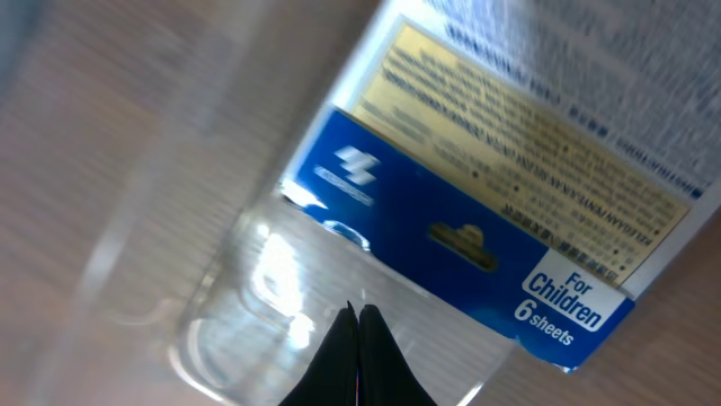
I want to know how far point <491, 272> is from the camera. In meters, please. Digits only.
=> 0.097
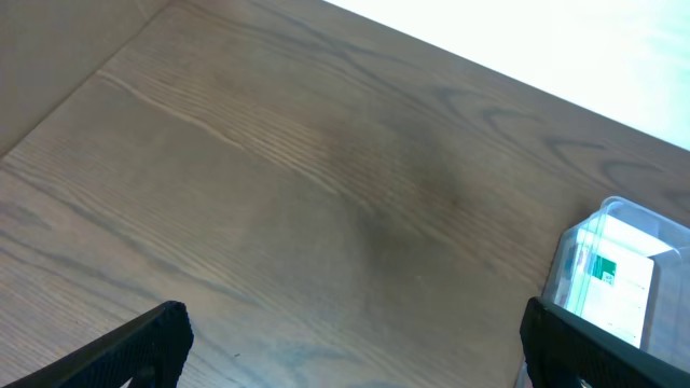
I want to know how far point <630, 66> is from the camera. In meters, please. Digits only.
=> 0.525
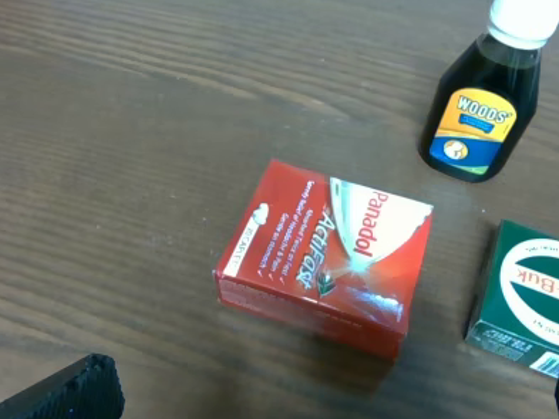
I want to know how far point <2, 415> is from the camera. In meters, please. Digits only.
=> 0.071
